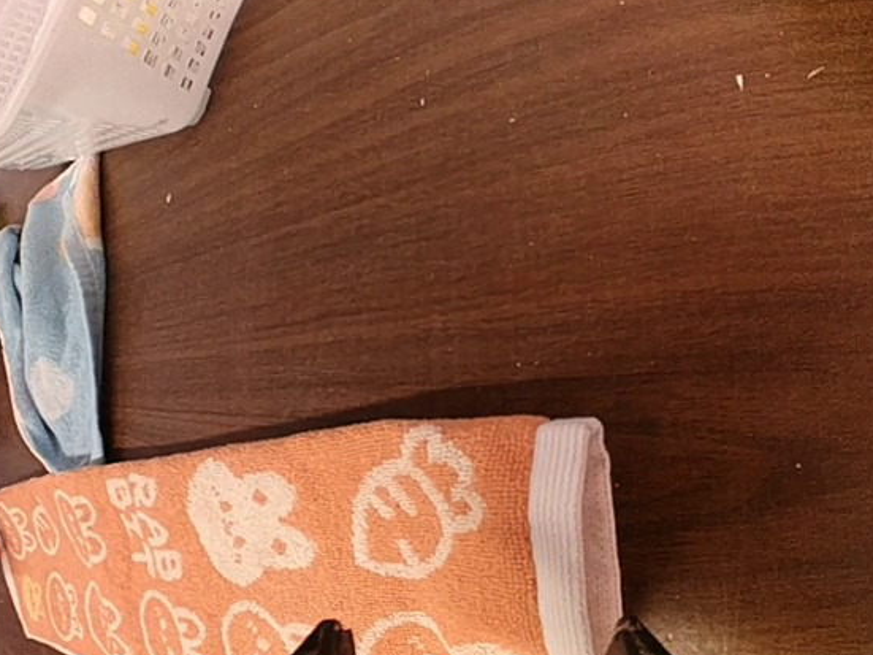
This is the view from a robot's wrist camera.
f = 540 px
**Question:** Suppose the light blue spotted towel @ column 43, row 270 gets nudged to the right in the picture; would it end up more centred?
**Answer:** yes

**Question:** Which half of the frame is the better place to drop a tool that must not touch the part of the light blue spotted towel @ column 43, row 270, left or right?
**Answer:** right

